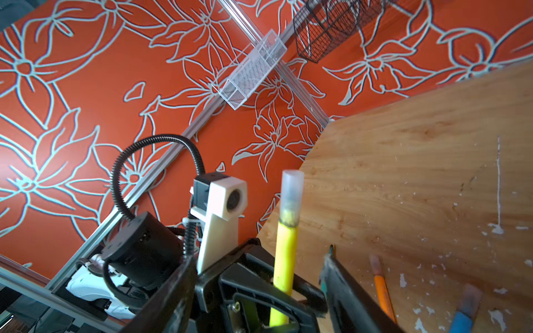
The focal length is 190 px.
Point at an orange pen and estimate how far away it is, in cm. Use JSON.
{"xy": [384, 297], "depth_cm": 29.1}
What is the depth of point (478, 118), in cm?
37.0
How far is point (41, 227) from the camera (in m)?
0.514
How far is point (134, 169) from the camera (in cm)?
60.4
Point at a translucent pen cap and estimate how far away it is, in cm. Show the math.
Location: (293, 176)
Endpoints: (289, 226), (293, 169)
Size in pixels = √((293 - 289)² + (226 - 169)²) = 57 px
Actual size ≈ 3.7 cm
Depth = focal length × actual size / size in pixels = 190 × 3.7 / 57 = 12.3 cm
